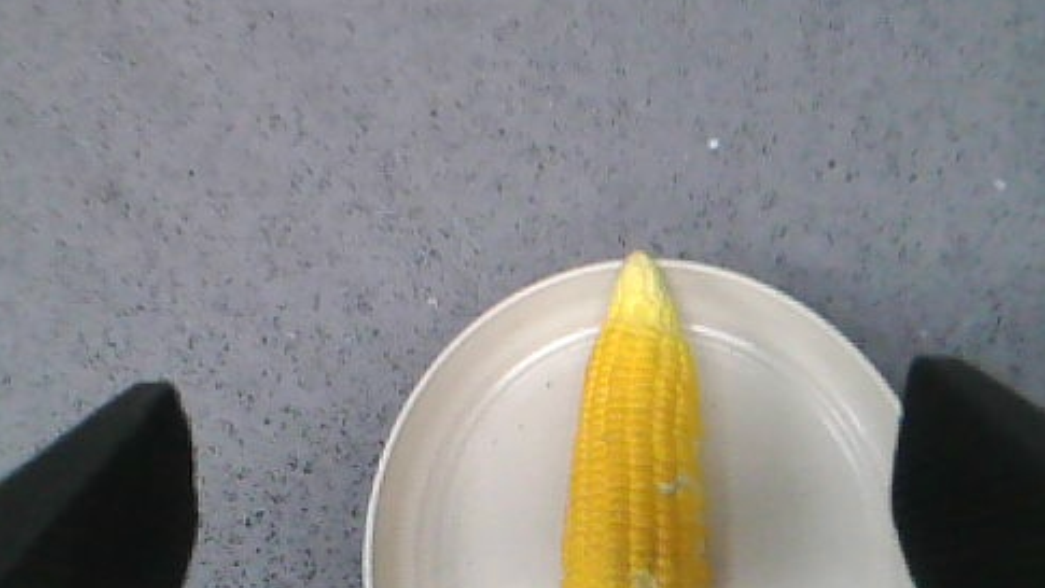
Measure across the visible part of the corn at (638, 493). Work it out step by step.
Physical size ≈ 4.1 cm
Edges: (572, 493), (701, 493)
Apparent size = 701 - 572 = 129 px
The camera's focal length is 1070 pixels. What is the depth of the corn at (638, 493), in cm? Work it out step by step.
Distance from the camera = focal length · physical size / apparent size = 1070 · 4.1 / 129 = 34.0 cm
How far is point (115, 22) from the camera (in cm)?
52.5
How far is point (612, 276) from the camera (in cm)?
40.0
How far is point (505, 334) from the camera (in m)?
0.400
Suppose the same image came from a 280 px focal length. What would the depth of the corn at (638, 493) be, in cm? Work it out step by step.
Distance from the camera = focal length · physical size / apparent size = 280 · 4.1 / 129 = 8.9 cm
